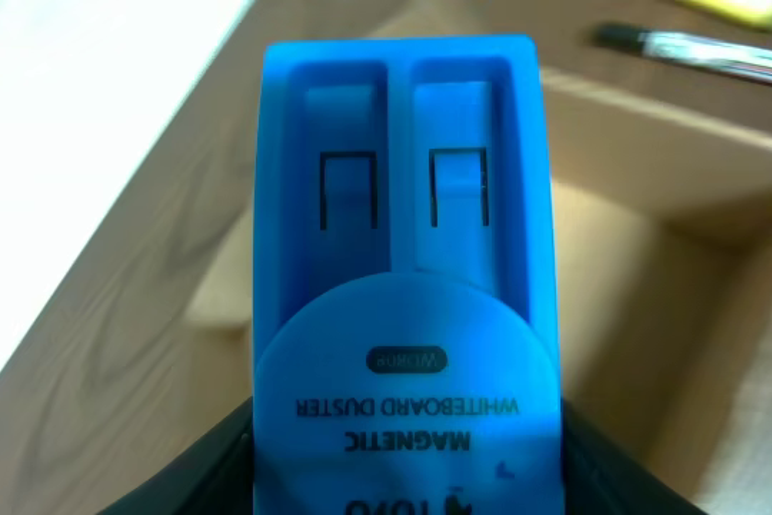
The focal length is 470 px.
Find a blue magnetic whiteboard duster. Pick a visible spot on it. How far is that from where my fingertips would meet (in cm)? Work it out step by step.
Where the fingertips would meet: pixel (398, 421), depth ≈ 9.5 cm
Blue magnetic whiteboard duster: pixel (408, 415), depth ≈ 7.4 cm
Forward = object depth - fingertip depth = 7.4 - 9.5 = -2.1 cm
Right of the fingertips ≈ 0.2 cm
Down from the fingertips ≈ -0.8 cm
Straight-line distance = sqrt(forward^2 + right^2 + down^2) = sqrt((-2.1)^2 + 0.2^2 + (-0.8)^2) = 2.3 cm
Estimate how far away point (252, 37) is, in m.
0.41
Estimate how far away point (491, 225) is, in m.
0.09
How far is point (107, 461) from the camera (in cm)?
34.3
